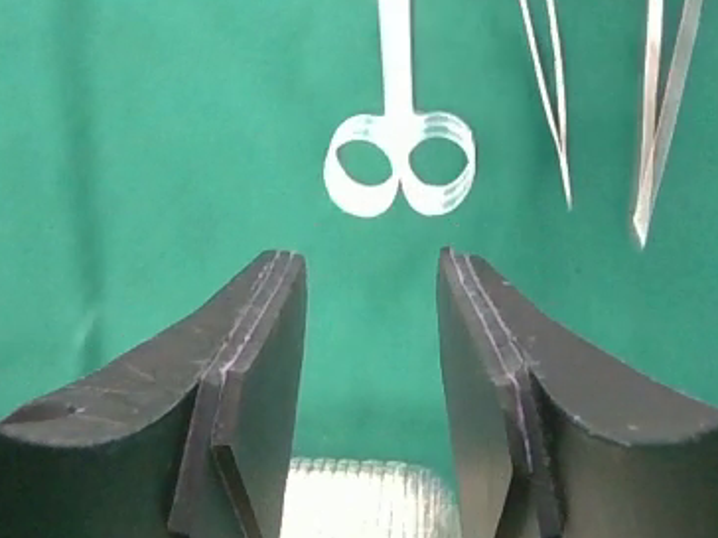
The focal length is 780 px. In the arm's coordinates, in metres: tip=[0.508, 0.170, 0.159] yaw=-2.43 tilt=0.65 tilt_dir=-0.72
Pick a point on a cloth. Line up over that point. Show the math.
Cloth: at (4, 26)
Where the gripper would land: (406, 123)
Gap right in the picture ≈ -0.157 m
Gap up in the picture ≈ 0.036 m
Picture right, in the arm's axes = (cos(yaw), sin(yaw)) = (cos(-2.43), sin(-2.43)) = (-0.757, -0.653)
Picture up, in the arm's axes = (-sin(yaw), cos(yaw)) = (0.653, -0.757)
Move = gap right × picture right + gap up × picture up = -0.157 × (-0.757, -0.653) + 0.036 × (0.653, -0.757) = (0.142, 0.075) m
New position = tip + move = (0.508, 0.170) + (0.142, 0.075) = (0.650, 0.245) m
Distance to move = √(0.142² + 0.075²) = 0.161 m
Already lined up (within 0.02 m)? 0.161 ≥ 0.02, so no
